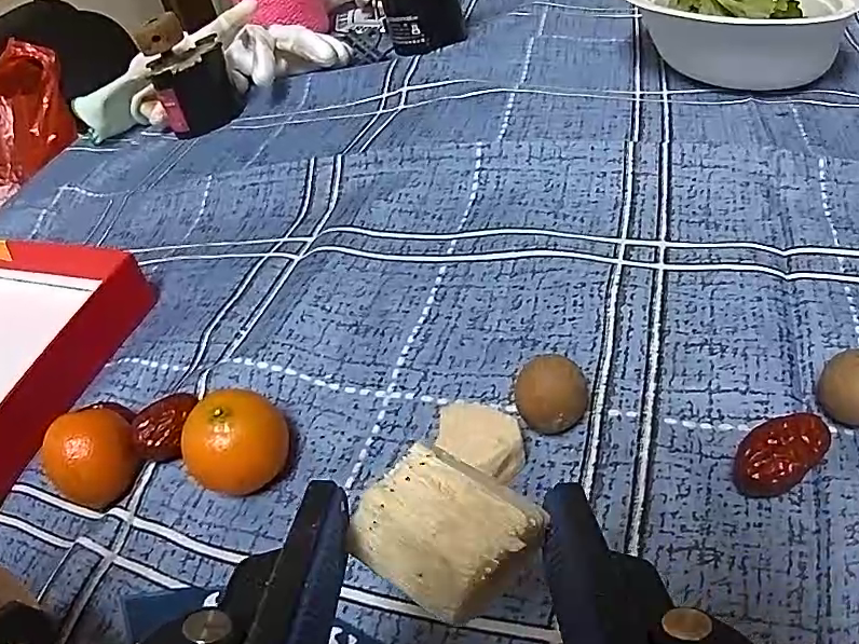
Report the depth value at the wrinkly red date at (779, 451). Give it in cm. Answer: 15 centimetres
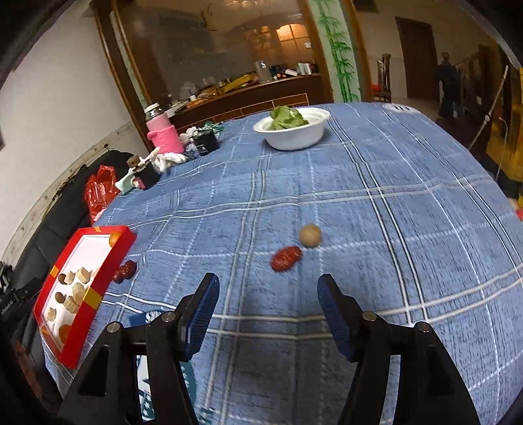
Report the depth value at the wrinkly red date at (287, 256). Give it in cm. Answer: 17 centimetres
